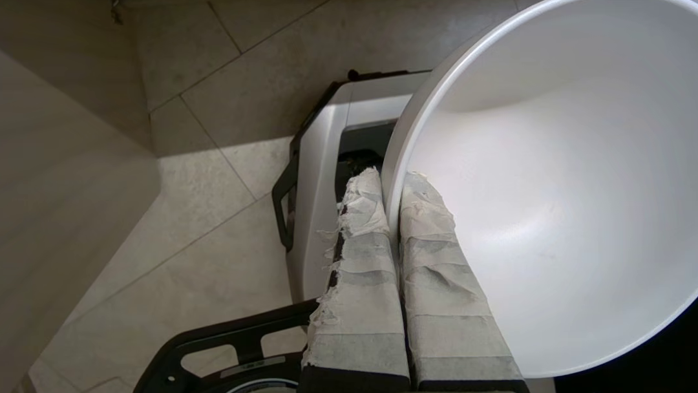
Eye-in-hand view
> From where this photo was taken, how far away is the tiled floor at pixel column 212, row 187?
Depth: 110.4 centimeters.
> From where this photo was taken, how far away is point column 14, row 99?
Depth: 45.5 centimeters.
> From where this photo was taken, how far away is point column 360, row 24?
Depth: 108.3 centimeters.
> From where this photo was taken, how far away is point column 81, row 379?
Depth: 115.4 centimeters.
